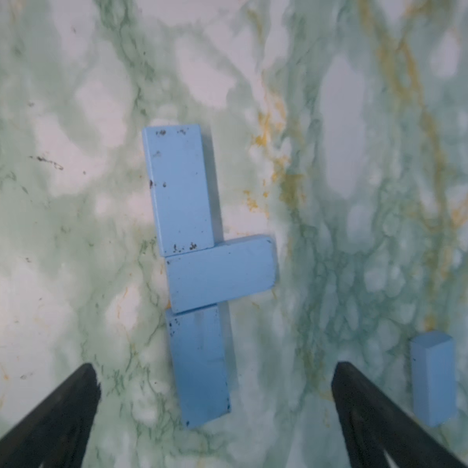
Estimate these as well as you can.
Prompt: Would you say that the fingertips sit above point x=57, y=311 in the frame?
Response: no

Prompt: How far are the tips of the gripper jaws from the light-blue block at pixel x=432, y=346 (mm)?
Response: 199

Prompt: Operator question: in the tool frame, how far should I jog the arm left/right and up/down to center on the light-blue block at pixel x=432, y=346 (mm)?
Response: 167 to the right; 75 down

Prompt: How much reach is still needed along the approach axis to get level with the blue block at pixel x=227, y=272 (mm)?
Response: 55

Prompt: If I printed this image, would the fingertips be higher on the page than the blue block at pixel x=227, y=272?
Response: no

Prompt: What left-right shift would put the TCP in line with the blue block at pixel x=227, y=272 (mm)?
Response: 9 to the right

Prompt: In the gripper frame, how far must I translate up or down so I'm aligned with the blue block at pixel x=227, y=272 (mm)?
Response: 5 up

